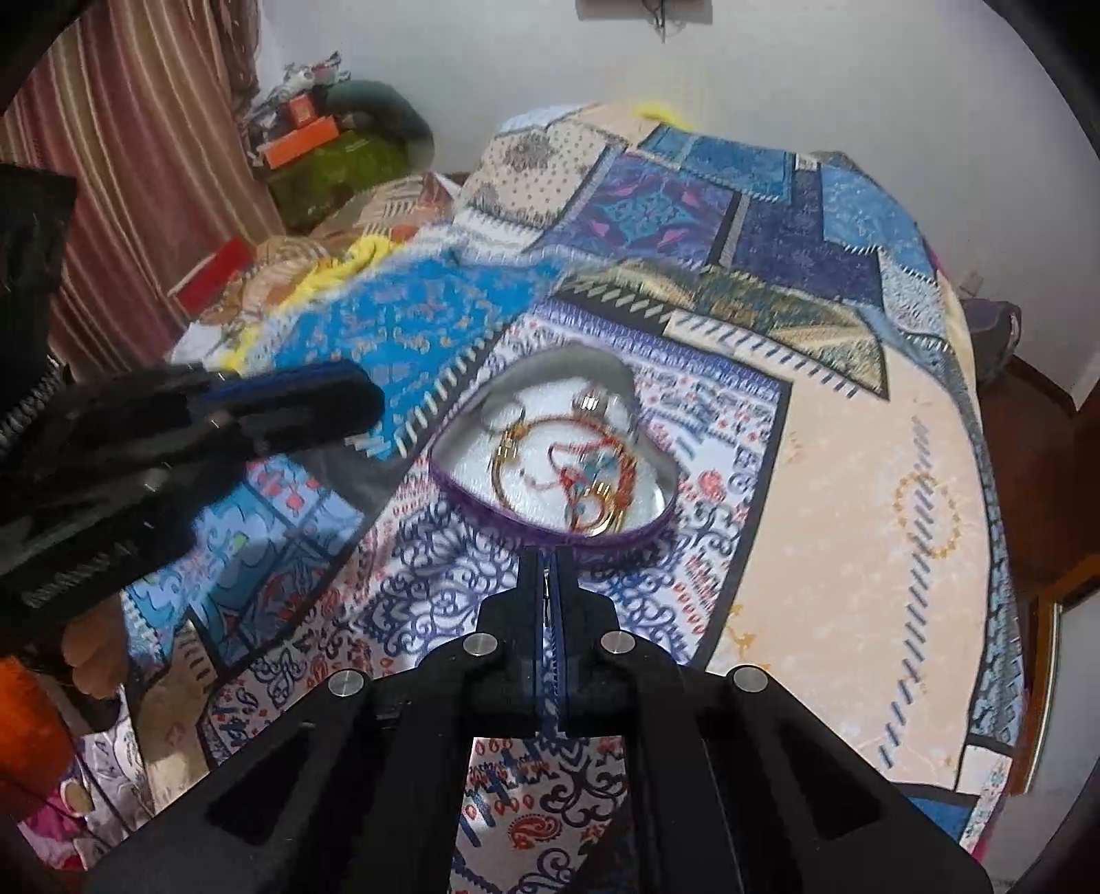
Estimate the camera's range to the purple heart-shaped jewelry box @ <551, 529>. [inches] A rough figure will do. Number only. 6
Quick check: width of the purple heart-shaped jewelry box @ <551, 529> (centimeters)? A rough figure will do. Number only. 8
